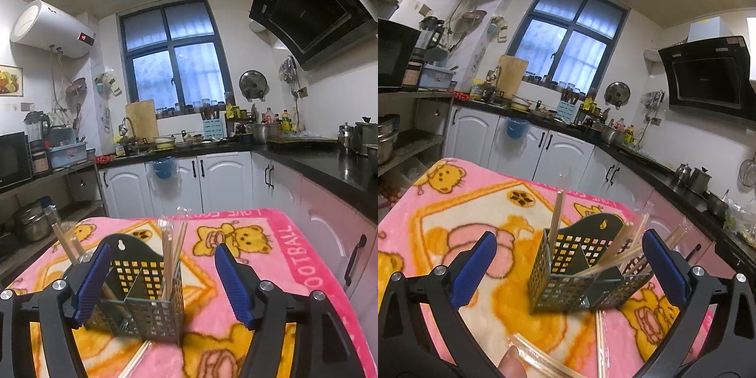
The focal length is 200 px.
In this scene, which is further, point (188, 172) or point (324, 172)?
point (188, 172)

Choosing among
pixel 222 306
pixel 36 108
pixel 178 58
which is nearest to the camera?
pixel 222 306

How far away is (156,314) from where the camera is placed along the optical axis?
206 mm

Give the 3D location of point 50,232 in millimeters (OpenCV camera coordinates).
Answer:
(-834, 264, 944)

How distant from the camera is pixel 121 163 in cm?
150.2

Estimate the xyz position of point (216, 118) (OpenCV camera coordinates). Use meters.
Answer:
(0.291, -0.707, 1.854)

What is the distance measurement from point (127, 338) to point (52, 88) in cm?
197.9

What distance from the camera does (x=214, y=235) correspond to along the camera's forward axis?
54.0 centimetres

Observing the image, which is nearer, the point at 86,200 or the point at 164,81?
the point at 86,200

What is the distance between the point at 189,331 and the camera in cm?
24.7

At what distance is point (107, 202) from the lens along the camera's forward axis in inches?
63.30

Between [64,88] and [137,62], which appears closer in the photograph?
[64,88]

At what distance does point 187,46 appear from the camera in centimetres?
178.5

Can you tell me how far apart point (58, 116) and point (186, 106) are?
1.298m

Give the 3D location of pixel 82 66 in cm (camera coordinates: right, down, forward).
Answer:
(-105.4, -131.2, 150.9)

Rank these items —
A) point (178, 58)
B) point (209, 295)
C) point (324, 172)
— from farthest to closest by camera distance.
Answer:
1. point (178, 58)
2. point (324, 172)
3. point (209, 295)

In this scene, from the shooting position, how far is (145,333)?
224 mm

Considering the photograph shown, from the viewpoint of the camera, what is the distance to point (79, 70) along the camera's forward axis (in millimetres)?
1518

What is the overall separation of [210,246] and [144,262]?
0.832 feet

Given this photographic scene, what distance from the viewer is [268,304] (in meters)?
0.064

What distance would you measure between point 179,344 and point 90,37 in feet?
7.361

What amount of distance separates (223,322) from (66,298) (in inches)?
11.14

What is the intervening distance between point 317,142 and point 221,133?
1.094 meters
